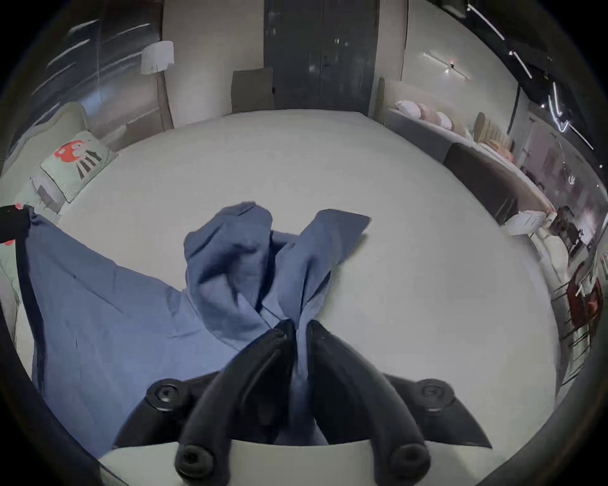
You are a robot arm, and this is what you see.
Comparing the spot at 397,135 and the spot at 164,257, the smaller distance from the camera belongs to the spot at 164,257.
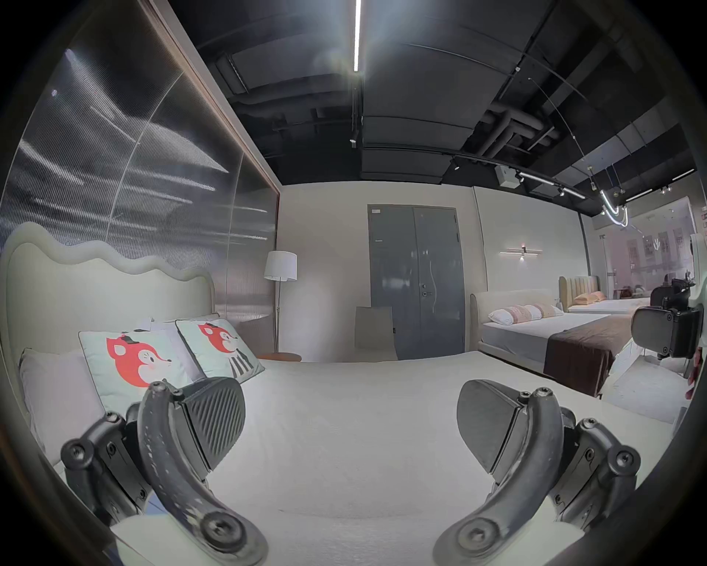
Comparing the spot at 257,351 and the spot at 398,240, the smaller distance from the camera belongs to the spot at 257,351.
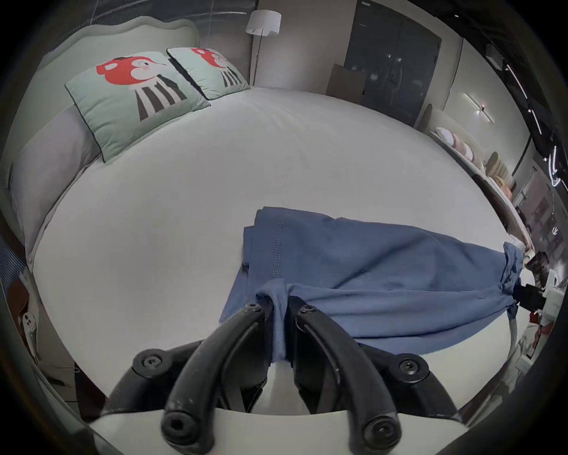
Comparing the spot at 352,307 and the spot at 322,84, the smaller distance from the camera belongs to the spot at 352,307.
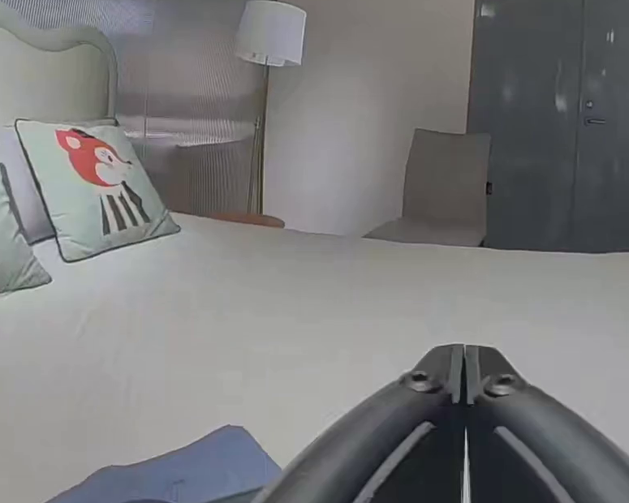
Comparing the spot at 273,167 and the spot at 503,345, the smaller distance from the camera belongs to the spot at 503,345.
